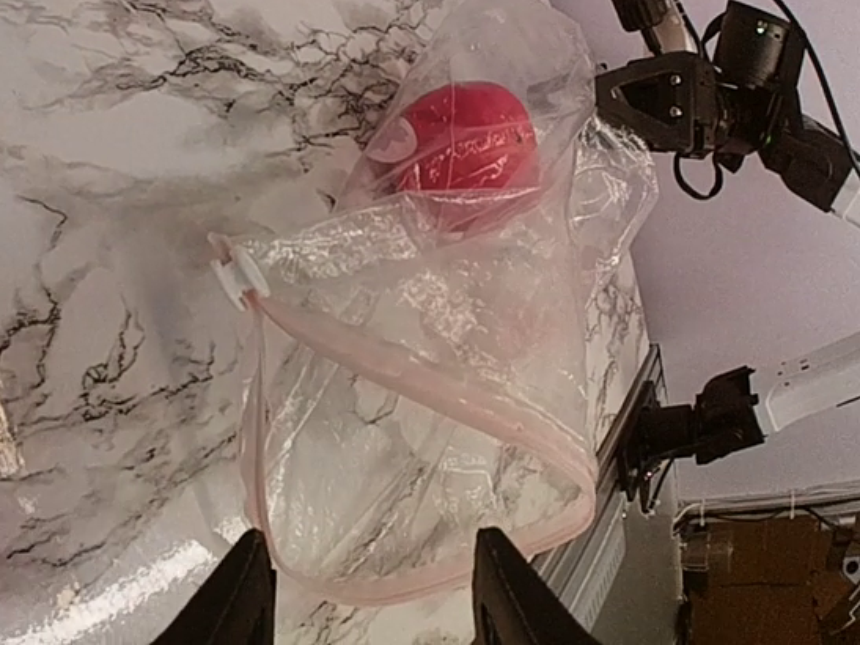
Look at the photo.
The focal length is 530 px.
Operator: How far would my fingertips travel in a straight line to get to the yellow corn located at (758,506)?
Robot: I can't tell, because I don't see any yellow corn.
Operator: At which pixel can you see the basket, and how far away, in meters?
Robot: I can't tell, because I don't see any basket.
